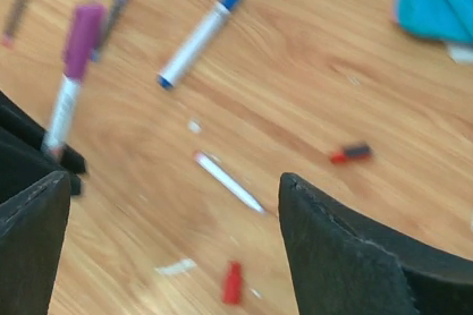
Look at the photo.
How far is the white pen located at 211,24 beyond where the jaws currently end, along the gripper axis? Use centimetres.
30.9 centimetres
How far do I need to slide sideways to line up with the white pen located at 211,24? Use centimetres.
4.3 centimetres to the right
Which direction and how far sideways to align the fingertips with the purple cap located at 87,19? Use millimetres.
38 millimetres to the left
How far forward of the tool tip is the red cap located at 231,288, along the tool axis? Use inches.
1.9 inches
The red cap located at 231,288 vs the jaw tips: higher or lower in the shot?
lower
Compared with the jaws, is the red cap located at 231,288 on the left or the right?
right
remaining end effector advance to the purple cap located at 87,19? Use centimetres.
9.9 centimetres
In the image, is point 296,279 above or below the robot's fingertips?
below
